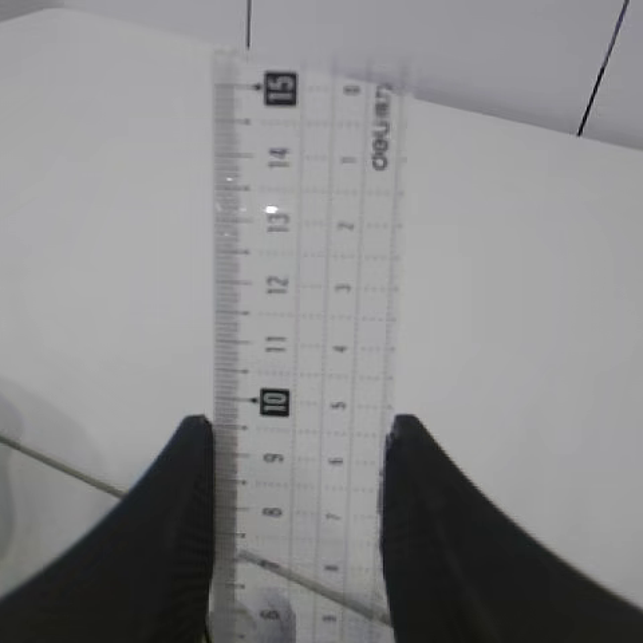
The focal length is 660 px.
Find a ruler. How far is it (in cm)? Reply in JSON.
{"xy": [307, 141], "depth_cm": 10.7}
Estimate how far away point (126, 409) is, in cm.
34.3
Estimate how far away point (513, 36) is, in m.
0.68
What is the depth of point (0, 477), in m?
0.31
